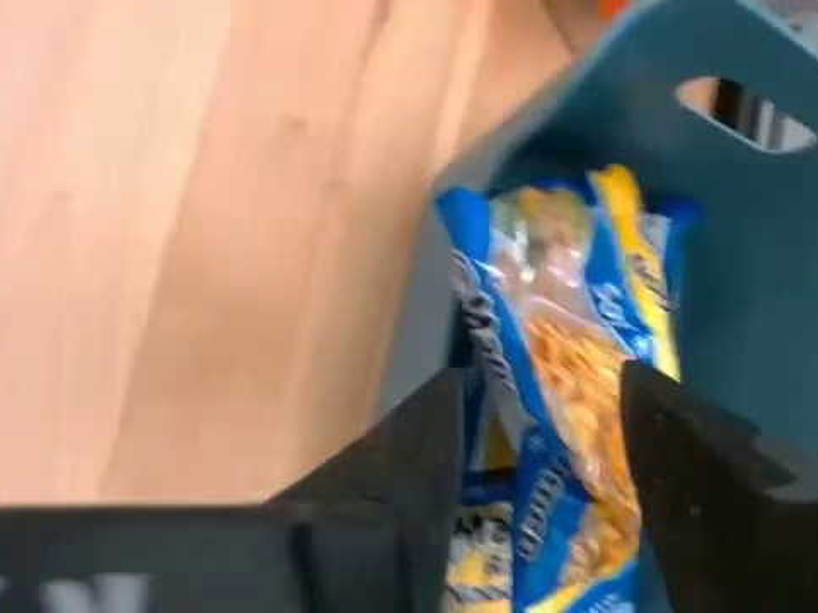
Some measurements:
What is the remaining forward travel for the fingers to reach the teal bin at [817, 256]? Roughly 12.8 centimetres ahead of the tips.
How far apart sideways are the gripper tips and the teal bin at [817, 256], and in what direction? Should be 13.2 centimetres right.
